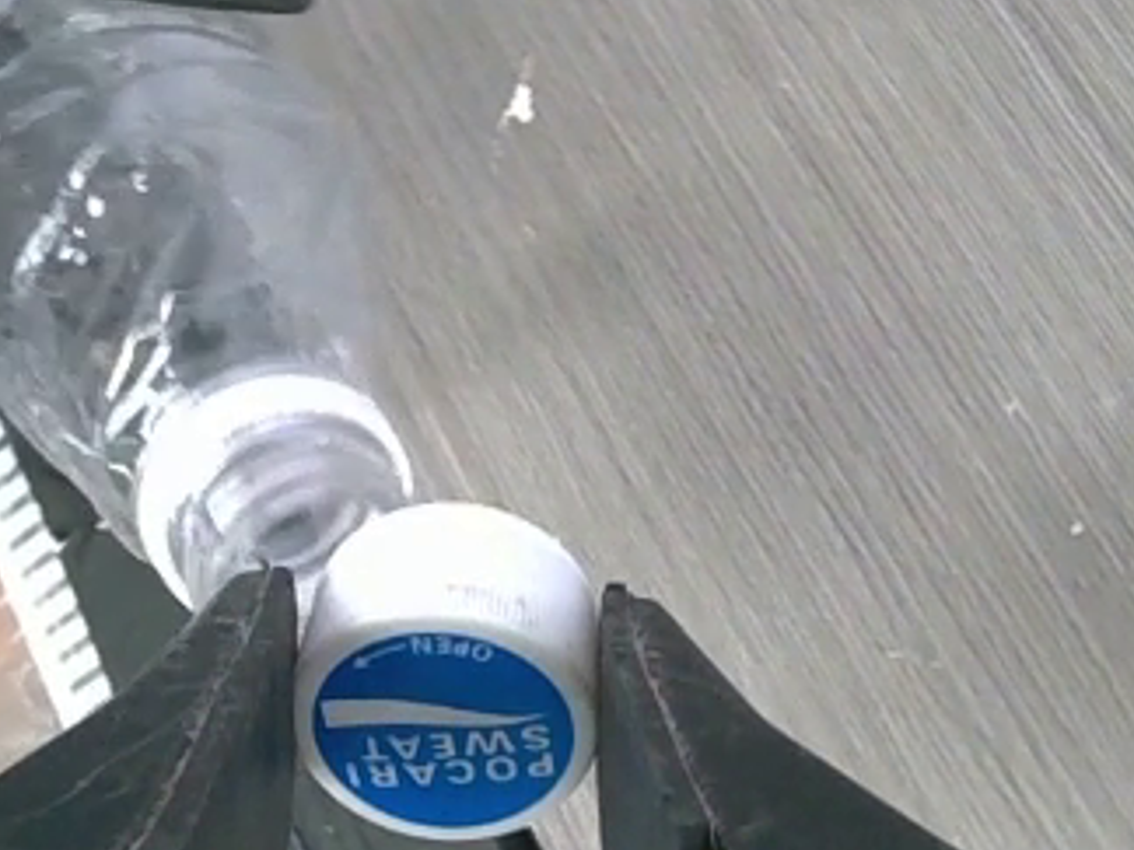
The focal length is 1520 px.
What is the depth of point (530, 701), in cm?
13.8
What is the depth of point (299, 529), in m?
0.165
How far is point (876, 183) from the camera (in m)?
0.406
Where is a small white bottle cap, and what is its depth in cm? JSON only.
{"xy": [442, 687], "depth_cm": 13.8}
